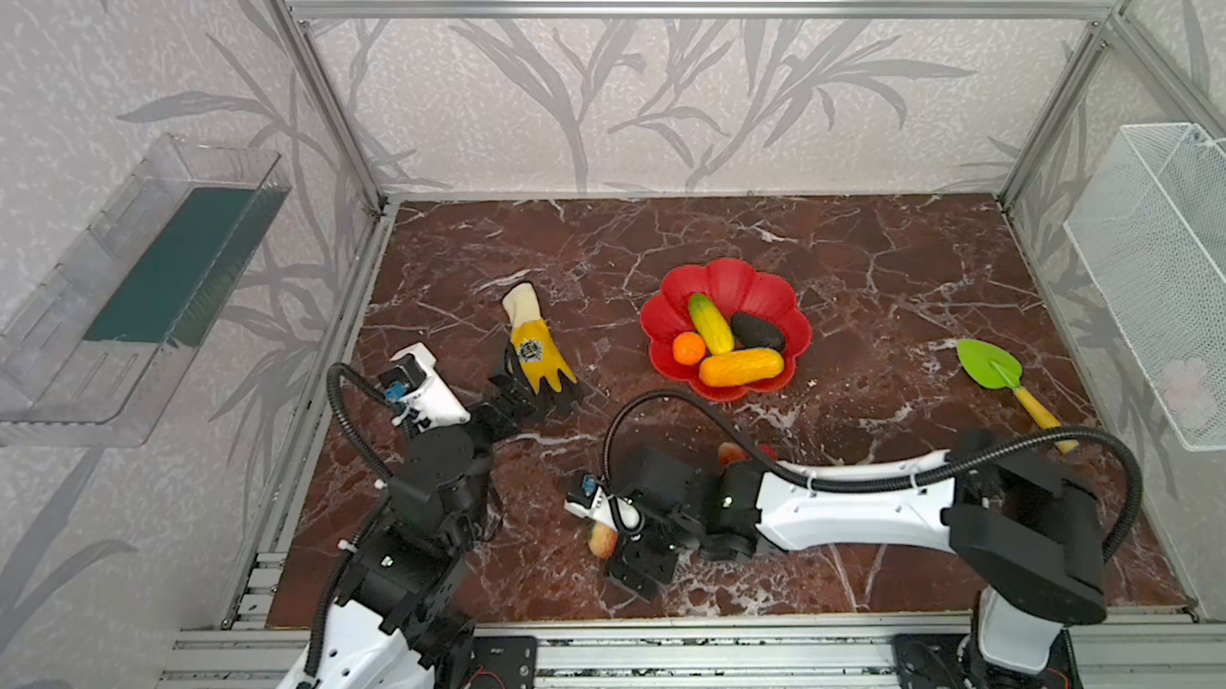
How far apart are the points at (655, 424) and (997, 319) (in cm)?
57.8
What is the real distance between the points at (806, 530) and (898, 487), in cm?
10.5
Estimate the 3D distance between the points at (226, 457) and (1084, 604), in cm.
95.5
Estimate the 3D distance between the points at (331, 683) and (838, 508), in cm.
40.9
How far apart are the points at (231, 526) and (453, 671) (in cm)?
42.8
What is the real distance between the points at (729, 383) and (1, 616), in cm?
78.2
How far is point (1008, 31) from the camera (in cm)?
103.1
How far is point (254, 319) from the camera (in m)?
0.936
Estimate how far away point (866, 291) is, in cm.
110.9
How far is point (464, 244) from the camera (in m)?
1.168
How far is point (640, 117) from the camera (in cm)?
114.4
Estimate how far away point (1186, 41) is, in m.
0.873
